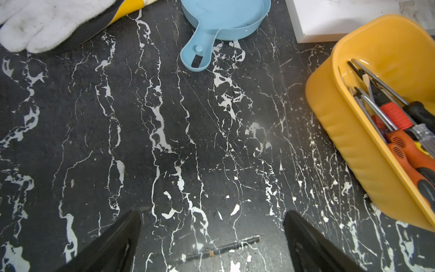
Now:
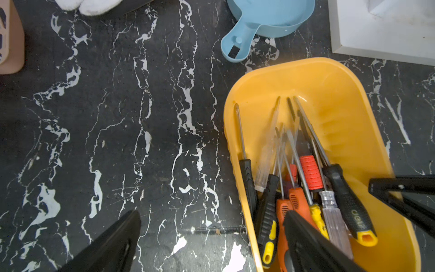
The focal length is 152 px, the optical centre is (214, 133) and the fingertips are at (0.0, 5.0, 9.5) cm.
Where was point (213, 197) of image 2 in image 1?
[200, 216]
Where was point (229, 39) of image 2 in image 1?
[190, 49]
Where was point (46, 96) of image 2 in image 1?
[3, 145]
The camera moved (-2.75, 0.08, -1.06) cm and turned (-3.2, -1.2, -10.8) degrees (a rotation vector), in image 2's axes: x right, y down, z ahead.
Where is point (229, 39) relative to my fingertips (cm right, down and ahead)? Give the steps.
Same point in image 1: (190, 49)
Lens distortion: small, but non-square pixels can throw off triangulation
Estimated depth ≈ 20.3 cm
Right of the camera ≈ 2.1 cm
Down from the camera ≈ -11.7 cm
From the fingertips = (right, down, depth) - fingertips = (2.1, -11.7, 20.3) - (0.0, 5.0, 9.5) = (2.1, -16.7, 10.8) cm
Would the fingertips close on that exact spot? no
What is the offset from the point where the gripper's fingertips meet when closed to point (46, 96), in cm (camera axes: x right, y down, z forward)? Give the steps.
Same point in image 1: (3, 145)
Lens distortion: small
Corrected for the turn = (3, 145) rotated by (3.2, 1.2, 10.8) degrees = (13, 98)
Parallax in x = 13 - 46 = -33 px
Pixels from centre = 13 - 214 = -201 px
Depth = (focal length * move right - pixels from centre * move ahead) / parallax = (152 * (-2.75) - (-201) * (-1.06)) / (-33) = (-418 - 213.06) / (-33) = -631.06 / (-33) = 19.1 cm
Right of the camera ≈ -21.2 cm
Down from the camera ≈ -4.3 cm
From the fingertips = (right, down, depth) - fingertips = (-21.2, -4.3, 19.1) - (0.0, 5.0, 9.5) = (-21.2, -9.3, 9.6) cm
Would the fingertips close on that exact spot? no
